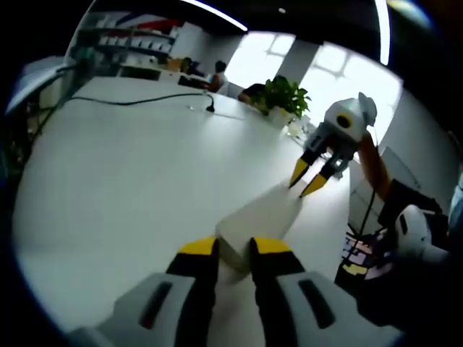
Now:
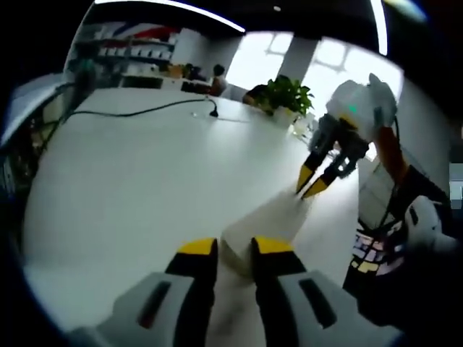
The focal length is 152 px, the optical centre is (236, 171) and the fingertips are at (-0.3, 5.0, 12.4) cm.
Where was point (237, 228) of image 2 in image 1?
[232, 222]
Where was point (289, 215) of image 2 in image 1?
[281, 212]
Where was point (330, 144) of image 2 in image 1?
[324, 146]
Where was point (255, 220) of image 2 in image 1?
[248, 214]
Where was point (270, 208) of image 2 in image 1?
[262, 204]
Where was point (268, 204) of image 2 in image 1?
[261, 199]
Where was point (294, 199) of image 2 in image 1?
[287, 197]
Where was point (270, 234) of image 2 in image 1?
[264, 230]
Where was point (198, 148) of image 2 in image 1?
[193, 141]
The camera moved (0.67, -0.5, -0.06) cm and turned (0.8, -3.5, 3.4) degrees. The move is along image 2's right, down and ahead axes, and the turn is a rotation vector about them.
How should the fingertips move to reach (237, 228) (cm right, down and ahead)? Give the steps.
In image 1: (232, 222)
Lens distortion: small
Without the rotation = (232, 222) rotated by (-0.8, 3.5, -3.4) degrees = (244, 224)
Disparity in x = 244 - 237 = 7 px, too small to triangulate
Depth: about 13.3 cm
Right of the camera: about 0.1 cm
Down from the camera: about 5.3 cm
Offset = (right, down, depth) - fingertips = (0.1, 5.3, 13.3) - (-0.3, 5.0, 12.4) = (0.4, 0.3, 0.9) cm
If I closed now, would that point be between the fingertips? maybe
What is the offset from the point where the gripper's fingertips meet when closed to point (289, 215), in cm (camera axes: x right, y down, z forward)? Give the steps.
In image 1: (281, 212)
Lens distortion: small
Without the rotation = (281, 212) rotated by (-0.8, 3.5, -3.4) degrees = (294, 212)
Disparity in x = 294 - 289 = 5 px, too small to triangulate
Depth: about 18.8 cm
Right of the camera: about 7.0 cm
Down from the camera: about 6.0 cm
Offset = (right, down, depth) - fingertips = (7.0, 6.0, 18.8) - (-0.3, 5.0, 12.4) = (7.3, 1.0, 6.4) cm
If I closed now, would that point be between the fingertips? no
